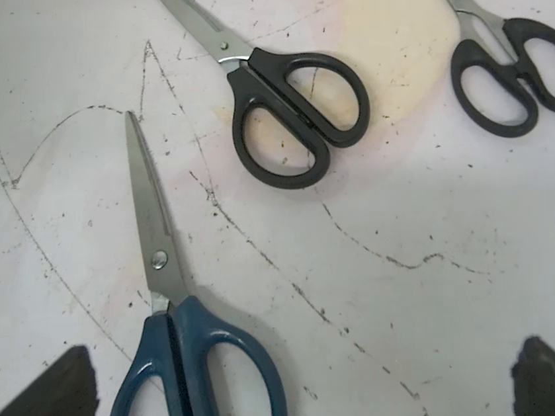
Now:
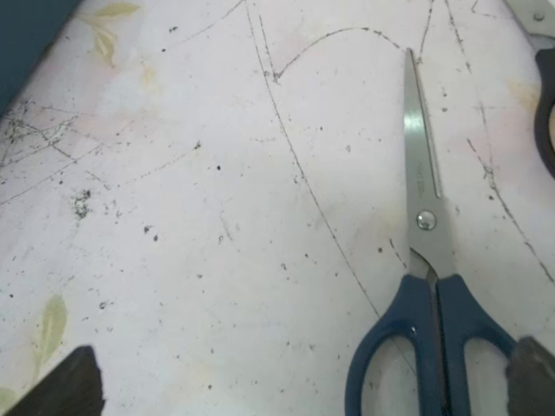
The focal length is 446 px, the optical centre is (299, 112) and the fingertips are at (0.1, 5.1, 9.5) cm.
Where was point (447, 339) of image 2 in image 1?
[185, 358]
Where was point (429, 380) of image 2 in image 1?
[172, 404]
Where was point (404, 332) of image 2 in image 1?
[150, 370]
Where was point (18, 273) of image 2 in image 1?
out of view
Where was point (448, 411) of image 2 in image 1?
out of view
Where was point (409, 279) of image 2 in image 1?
[150, 319]
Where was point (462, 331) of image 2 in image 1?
[201, 344]
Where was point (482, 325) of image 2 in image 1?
[218, 330]
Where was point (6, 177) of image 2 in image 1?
out of view
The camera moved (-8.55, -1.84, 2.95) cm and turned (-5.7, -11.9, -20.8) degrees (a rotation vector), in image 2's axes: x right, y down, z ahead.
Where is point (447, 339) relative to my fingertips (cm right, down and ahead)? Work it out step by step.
In image 1: (185, 358)
Lens distortion: small
Corrected for the turn = (185, 358) rotated by (5.7, 11.9, 20.8) degrees = (216, 259)
Shift in x = 216 − 447 = -231 px
Pixels from centre = 216 − 299 = -83 px
Depth = (focal length × move right − pixels from centre × move ahead) / shift = (446 × (-8.55) − (-83) × 2.95) / (-231) = (-3813.3 − (-244.85)) / (-231) = -3568.45 / (-231) = 15.4 cm
Right of the camera ≈ 5.1 cm
Down from the camera ≈ 7.3 cm
From the fingertips = (right, down, depth) − fingertips = (5.1, 7.3, 15.4) − (0.1, 5.1, 9.5) = (5.0, 2.2, 5.9) cm
Is that point where the fingertips would close? no
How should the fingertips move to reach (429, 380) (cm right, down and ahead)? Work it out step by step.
In image 1: (172, 404)
Lens distortion: small
Corrected for the turn = (172, 404) rotated by (5.7, 11.9, 20.8) degrees = (193, 291)
Shift in x = 193 − 429 = -236 px
Pixels from centre = 193 − 299 = -106 px
Depth = (focal length × move right − pixels from centre × move ahead) / shift = (446 × (-8.55) − (-106) × 2.95) / (-236) = (-3813.3 − (-312.7)) / (-236) = -3500.6 / (-236) = 14.8 cm
Right of the camera ≈ 4.3 cm
Down from the camera ≈ 8.3 cm
From the fingertips = (right, down, depth) − fingertips = (4.3, 8.3, 14.8) − (0.1, 5.1, 9.5) = (4.2, 3.2, 5.3) cm
Is that point where the fingertips would close? no
